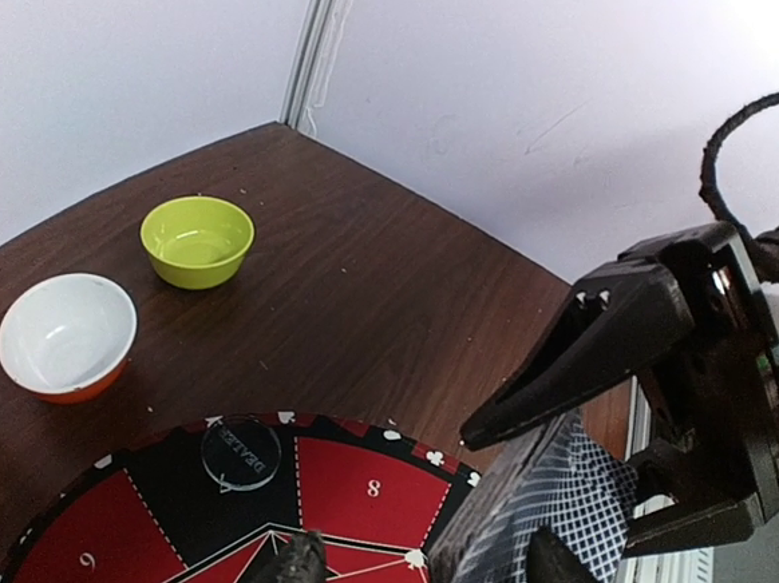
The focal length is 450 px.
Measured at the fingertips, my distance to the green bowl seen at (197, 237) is 43.6cm.
